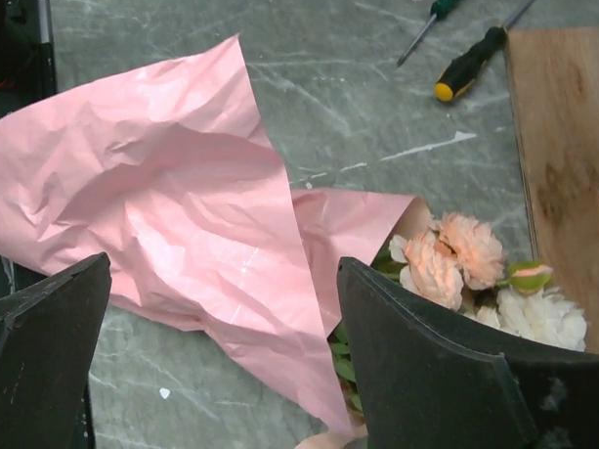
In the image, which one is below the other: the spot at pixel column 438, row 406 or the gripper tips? The spot at pixel column 438, row 406 appears below the gripper tips in the image.
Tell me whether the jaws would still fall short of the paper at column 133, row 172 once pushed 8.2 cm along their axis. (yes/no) yes
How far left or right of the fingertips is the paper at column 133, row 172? Something like 7.7 cm to the left.
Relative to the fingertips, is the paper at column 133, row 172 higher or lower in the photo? In the photo, the paper at column 133, row 172 appears higher than the fingertips.
